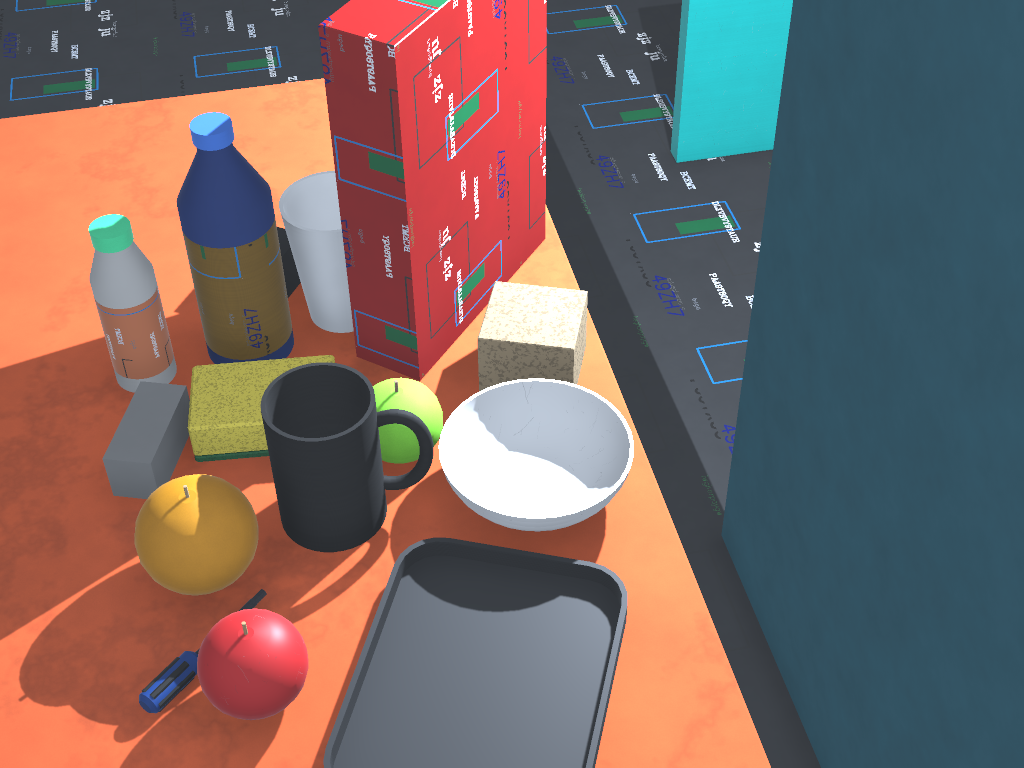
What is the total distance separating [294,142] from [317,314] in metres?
0.279

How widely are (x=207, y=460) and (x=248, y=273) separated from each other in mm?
143

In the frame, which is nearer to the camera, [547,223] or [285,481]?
[285,481]

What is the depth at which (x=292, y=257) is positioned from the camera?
1.201 m

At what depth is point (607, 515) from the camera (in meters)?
1.032

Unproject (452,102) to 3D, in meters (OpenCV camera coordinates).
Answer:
(-0.043, -0.201, 1.028)

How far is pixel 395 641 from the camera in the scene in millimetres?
949

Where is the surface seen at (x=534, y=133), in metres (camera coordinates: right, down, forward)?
(0.018, -0.204, 1.172)

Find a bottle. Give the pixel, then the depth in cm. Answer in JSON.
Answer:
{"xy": [129, 305], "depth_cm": 107.0}

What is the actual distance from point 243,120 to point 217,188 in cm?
39.7

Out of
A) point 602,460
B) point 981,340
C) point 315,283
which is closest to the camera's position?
point 602,460

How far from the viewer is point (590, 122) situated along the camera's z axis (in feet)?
9.682

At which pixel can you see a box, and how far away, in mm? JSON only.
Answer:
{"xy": [532, 334], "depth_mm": 1086}

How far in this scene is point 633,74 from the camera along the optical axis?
3084mm

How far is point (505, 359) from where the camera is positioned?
43.06 inches

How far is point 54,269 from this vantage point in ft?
4.085

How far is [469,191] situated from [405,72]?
16.2 cm

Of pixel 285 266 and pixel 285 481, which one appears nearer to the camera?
pixel 285 481

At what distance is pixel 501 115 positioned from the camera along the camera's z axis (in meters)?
1.106
